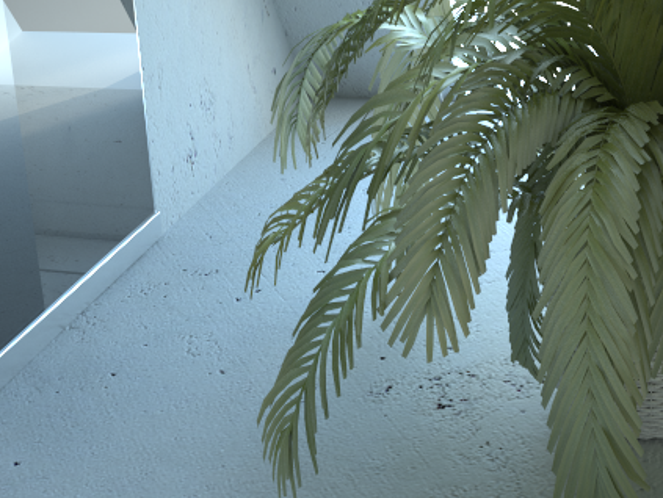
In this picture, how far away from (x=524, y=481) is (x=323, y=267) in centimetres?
83

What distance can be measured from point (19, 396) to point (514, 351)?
0.85 metres

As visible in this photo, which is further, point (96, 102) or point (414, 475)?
point (96, 102)

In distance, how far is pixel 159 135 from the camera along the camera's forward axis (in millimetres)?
2859

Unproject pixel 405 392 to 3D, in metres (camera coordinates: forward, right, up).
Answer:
(2.25, 0.12, -0.23)

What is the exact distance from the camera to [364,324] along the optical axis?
8.14 ft

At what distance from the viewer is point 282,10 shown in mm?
3473

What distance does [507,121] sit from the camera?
1.75 m

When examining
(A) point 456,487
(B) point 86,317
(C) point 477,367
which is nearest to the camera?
(A) point 456,487

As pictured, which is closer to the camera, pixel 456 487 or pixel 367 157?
pixel 367 157

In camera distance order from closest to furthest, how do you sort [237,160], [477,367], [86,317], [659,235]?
1. [659,235]
2. [477,367]
3. [86,317]
4. [237,160]

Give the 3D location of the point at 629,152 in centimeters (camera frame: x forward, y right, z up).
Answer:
(170, 35, 12)

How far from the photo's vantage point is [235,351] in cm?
241

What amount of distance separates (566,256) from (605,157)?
14cm

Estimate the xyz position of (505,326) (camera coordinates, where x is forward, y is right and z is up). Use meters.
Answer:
(2.45, 0.30, -0.13)

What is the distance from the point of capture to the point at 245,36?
10.8 ft

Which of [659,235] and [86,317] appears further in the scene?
[86,317]

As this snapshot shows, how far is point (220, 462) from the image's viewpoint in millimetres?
2076

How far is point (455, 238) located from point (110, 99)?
1.13m

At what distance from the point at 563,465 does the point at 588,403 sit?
0.09 m

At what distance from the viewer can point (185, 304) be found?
8.50 ft

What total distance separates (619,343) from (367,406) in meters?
0.66

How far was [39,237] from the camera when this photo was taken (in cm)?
241
